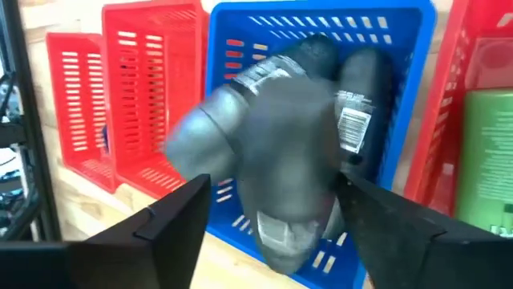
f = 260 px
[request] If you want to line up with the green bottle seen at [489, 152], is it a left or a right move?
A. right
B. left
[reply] A. right
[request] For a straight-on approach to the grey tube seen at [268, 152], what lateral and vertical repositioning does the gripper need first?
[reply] left: 0.2 in and up: 0.7 in
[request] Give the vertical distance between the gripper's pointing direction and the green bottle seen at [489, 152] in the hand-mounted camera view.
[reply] up: 0.4 in
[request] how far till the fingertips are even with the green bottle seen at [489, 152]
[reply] 0.5 in
